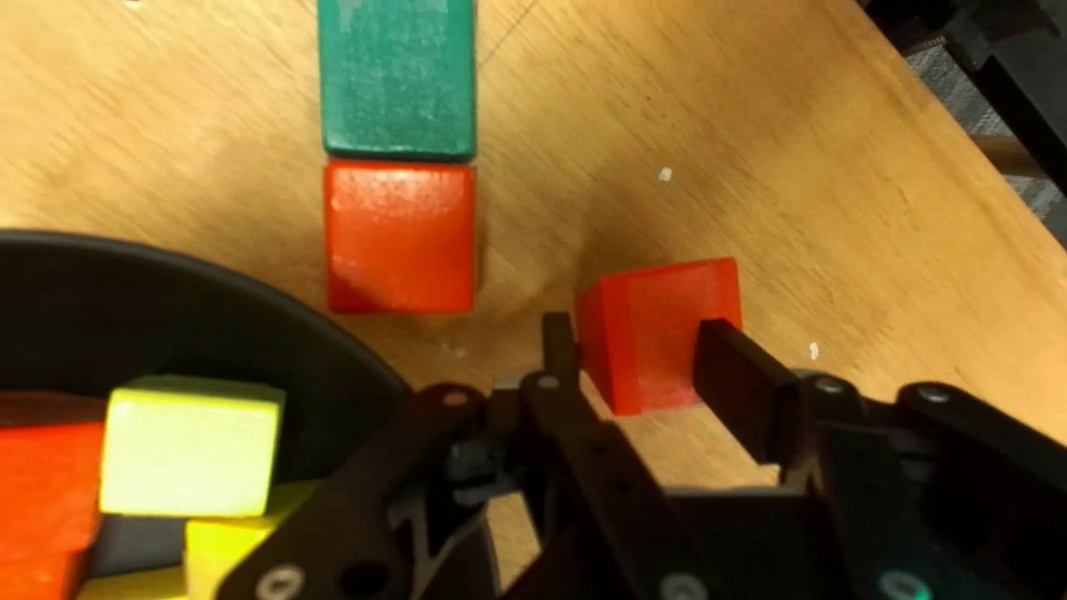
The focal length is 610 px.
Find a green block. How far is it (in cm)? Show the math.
Pixel: (399, 79)
Endpoints: (321, 80), (475, 80)
Size in pixels = 475 - 321 = 154 px
Physical size ≈ 3.7 cm
Distance = focal length * physical size / size in pixels = 610 * 3.7 / 154 = 14.7 cm
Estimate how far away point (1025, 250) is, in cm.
23.3
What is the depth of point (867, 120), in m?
0.21
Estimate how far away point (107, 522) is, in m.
0.16
